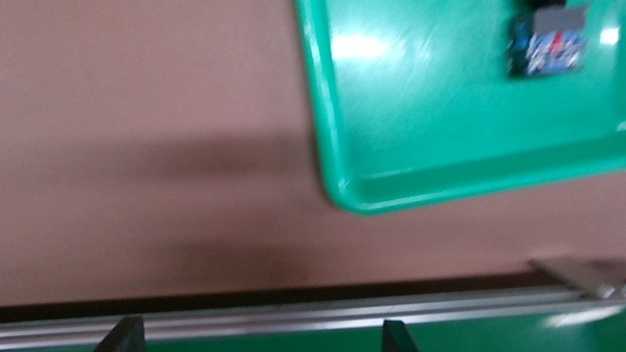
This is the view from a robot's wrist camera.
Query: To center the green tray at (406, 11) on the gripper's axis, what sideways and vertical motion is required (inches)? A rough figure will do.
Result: The in-plane displacement from the gripper axis to the green tray at (406, 11) amounts to 3 inches right and 6 inches up.
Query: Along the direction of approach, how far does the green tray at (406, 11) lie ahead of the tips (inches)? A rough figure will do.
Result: The gripper's remaining advance to be level with the green tray at (406, 11) is 5 inches.
